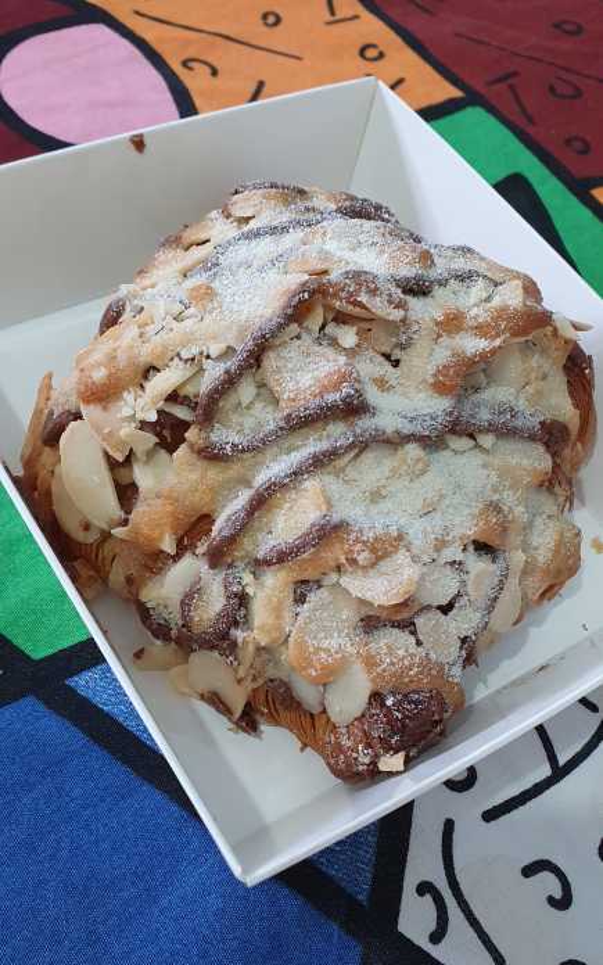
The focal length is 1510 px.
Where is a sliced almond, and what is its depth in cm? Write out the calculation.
Pixel: (89, 476)
Opposite edges: (71, 423), (107, 528)
Span in the image = sqrt((107 - 71)^2 + (528 - 423)^2) = 111 px
True span ≈ 2.4 cm
Distance = focal length * true span / span in the image = 1510 * 2.4 / 111 = 32.6 cm
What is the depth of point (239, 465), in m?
0.320
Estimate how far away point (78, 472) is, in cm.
32.5
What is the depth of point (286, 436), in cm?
31.7
